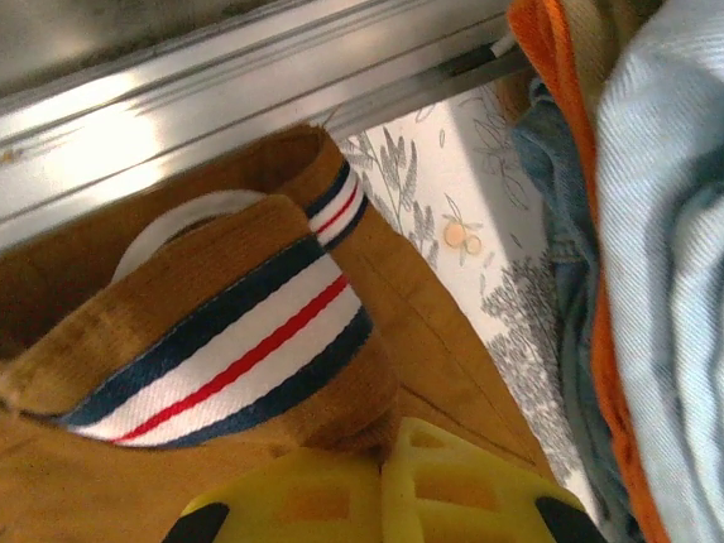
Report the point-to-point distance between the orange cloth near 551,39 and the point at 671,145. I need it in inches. About 2.2 inches
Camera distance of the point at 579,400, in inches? About 9.7 inches
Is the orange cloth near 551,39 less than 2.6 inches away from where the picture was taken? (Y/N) N
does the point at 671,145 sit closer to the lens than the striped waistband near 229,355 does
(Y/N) N
